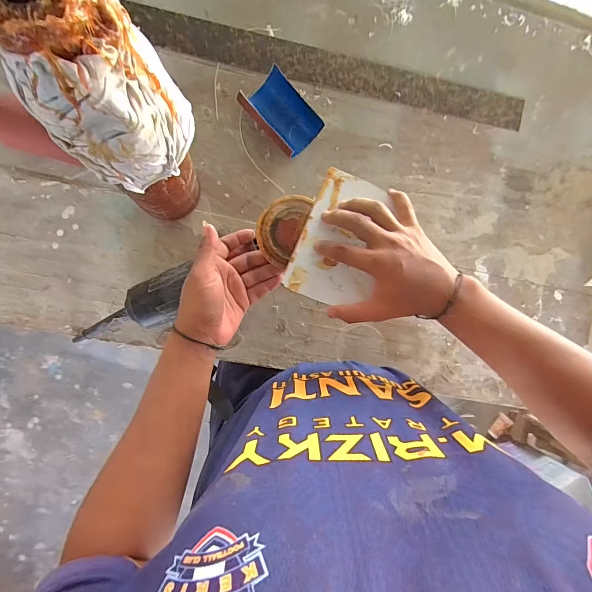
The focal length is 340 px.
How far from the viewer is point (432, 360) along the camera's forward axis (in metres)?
0.523

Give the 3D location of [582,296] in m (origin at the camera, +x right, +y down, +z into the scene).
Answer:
(0.462, 0.000, 0.555)

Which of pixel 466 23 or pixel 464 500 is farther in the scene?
pixel 466 23

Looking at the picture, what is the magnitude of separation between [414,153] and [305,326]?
0.303 metres

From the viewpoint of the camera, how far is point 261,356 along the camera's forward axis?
19.32 inches

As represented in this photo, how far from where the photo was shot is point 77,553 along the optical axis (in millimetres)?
286

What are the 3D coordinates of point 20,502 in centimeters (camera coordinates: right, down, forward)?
(-94.1, 70.3, 117.7)

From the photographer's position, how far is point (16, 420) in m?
1.151

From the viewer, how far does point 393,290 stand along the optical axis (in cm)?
34.9

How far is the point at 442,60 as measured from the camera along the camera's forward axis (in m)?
0.511

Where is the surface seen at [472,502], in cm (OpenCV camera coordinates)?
(10.0, 11.6, 19.5)

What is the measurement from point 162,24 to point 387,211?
0.395 meters

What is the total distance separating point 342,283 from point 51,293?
37.8 centimetres

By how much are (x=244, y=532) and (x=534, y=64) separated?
0.702 m

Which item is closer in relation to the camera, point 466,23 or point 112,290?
point 112,290

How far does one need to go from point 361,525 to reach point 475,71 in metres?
0.615

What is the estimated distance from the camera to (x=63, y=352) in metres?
1.174

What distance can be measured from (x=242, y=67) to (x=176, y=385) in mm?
427

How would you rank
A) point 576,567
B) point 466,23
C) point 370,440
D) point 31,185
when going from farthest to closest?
point 466,23 → point 31,185 → point 370,440 → point 576,567

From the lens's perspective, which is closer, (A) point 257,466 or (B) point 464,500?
(B) point 464,500

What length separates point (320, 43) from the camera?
0.490m

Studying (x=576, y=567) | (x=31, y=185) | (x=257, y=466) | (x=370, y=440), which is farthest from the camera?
(x=31, y=185)

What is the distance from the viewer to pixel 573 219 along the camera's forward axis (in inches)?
21.74
